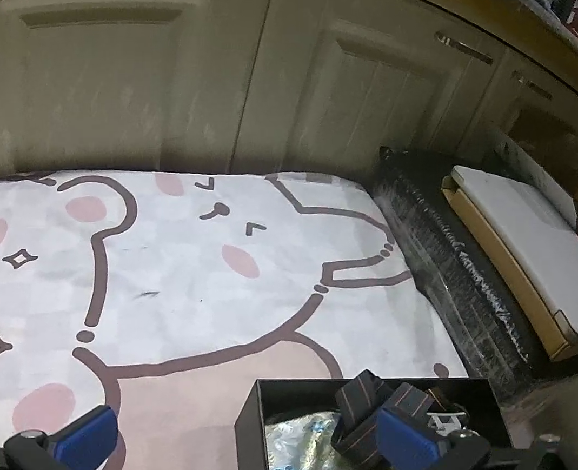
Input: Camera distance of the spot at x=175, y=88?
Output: 42.9 centimetres
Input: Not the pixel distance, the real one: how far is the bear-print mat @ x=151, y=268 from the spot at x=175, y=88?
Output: 21.4 centimetres
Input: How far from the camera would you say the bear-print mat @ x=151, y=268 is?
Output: 35.4 centimetres
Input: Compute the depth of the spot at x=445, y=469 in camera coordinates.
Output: 7.3 centimetres
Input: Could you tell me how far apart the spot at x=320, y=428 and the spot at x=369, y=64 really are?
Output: 42.4 centimetres
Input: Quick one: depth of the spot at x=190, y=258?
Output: 37.8 centimetres
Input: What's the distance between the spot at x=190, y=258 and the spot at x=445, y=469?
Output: 33.3 centimetres
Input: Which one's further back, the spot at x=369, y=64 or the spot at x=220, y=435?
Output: The spot at x=369, y=64
